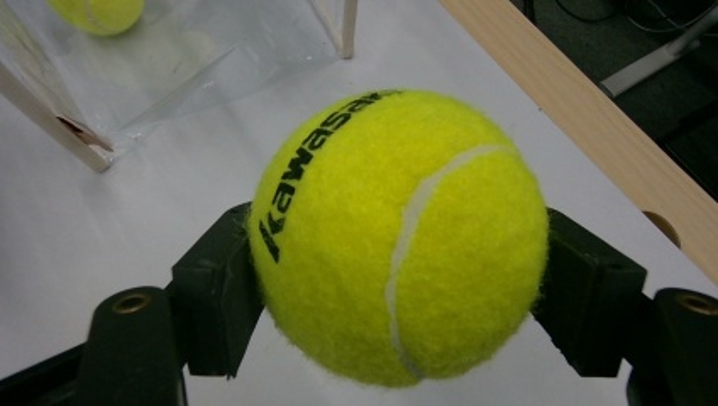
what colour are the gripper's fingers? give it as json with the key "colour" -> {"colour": "black"}
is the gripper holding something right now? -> yes, it's holding a ball
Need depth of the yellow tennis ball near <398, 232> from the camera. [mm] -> 61
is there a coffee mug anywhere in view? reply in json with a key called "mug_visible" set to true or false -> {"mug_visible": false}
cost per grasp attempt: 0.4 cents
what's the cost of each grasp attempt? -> each grasp attempt costs 0.4 cents.
